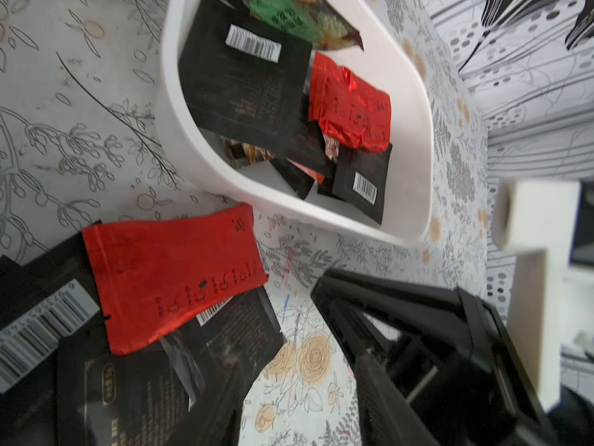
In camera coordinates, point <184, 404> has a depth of 5.5 in.
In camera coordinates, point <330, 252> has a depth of 10.0 in.
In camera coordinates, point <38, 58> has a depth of 4.9 in.
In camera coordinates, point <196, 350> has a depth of 5.8 in.
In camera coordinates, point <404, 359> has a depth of 5.5 in.
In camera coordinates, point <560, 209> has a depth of 4.0 in.
